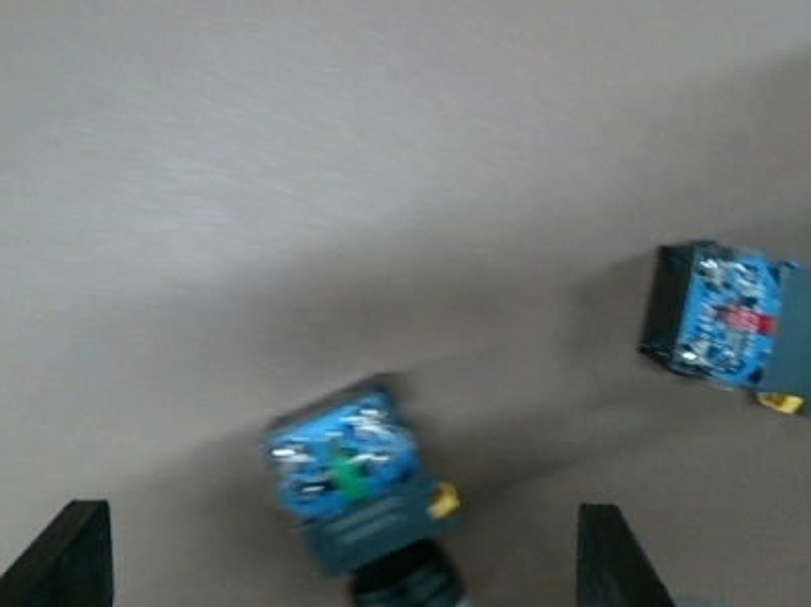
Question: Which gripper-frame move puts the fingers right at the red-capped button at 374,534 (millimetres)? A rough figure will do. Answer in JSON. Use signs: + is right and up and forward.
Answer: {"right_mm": 5, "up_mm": -19, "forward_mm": 32}

